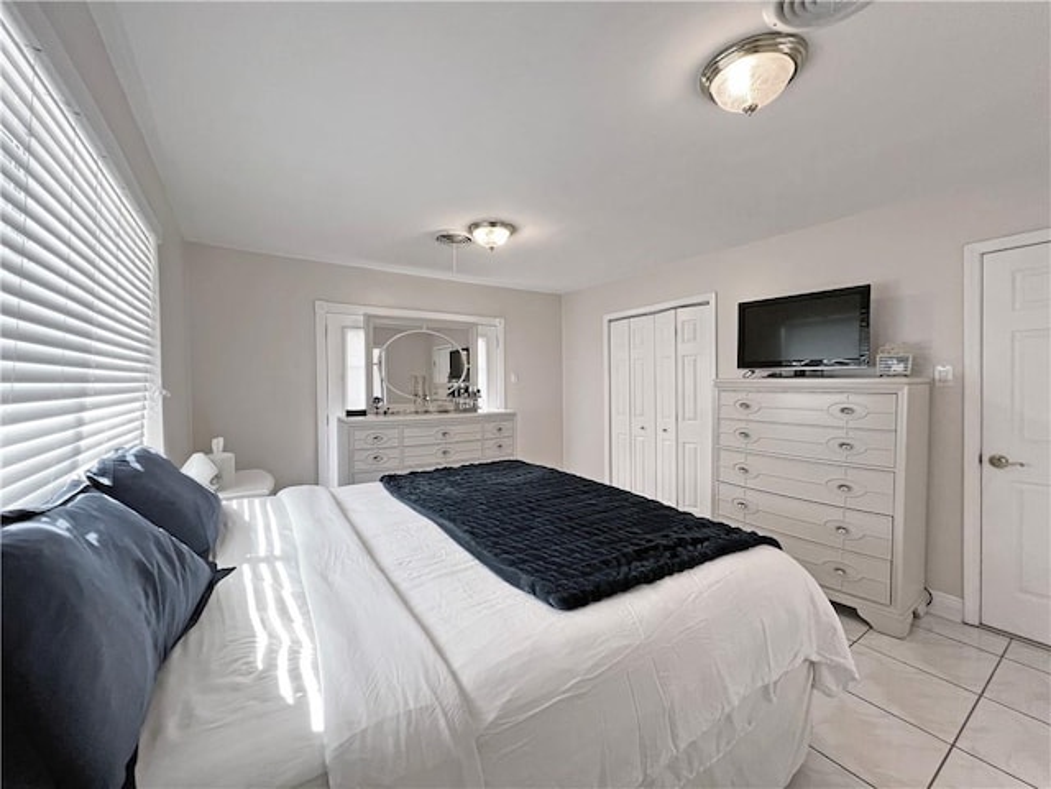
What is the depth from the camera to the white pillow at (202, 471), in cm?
244.9
